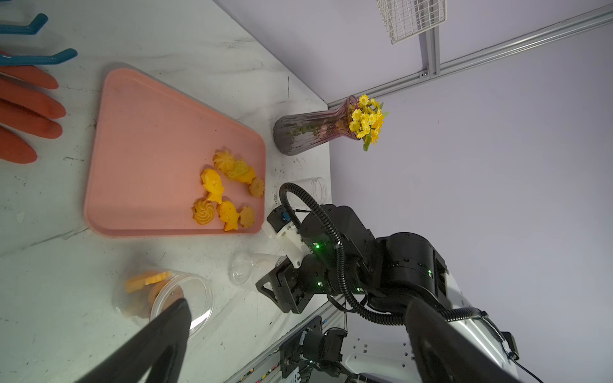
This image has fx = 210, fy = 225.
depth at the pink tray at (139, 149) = 31 cm
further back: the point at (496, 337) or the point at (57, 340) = the point at (496, 337)
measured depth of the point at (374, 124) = 46 cm
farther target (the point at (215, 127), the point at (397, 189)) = the point at (397, 189)
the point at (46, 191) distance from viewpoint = 24 cm
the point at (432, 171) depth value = 73 cm
